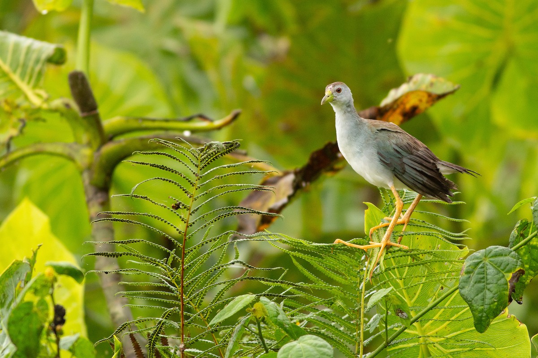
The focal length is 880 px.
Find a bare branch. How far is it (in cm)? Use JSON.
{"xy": [166, 123], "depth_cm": 140.4}
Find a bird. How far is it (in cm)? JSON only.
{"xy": [387, 163], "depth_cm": 104.7}
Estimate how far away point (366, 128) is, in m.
1.088
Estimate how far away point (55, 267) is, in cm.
87.9
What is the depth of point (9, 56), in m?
1.465
